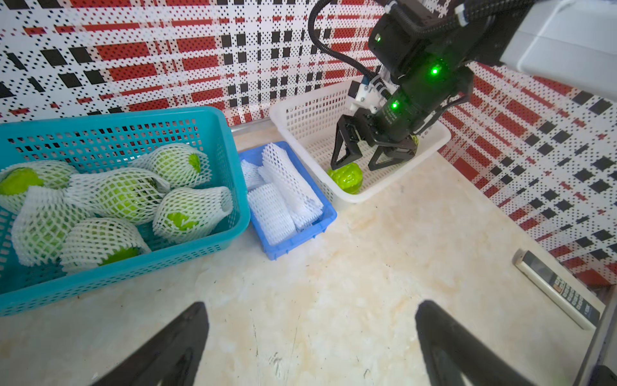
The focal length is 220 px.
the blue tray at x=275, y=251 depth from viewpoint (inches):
12.8
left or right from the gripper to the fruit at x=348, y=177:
right
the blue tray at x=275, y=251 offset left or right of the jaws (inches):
2.2 to the left
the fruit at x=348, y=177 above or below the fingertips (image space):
above
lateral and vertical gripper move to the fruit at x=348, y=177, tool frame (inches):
2.7 to the right / 3.0 down
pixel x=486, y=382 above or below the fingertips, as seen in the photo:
below
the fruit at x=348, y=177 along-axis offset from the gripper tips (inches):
12.4
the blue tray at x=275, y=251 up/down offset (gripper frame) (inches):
5.3 down
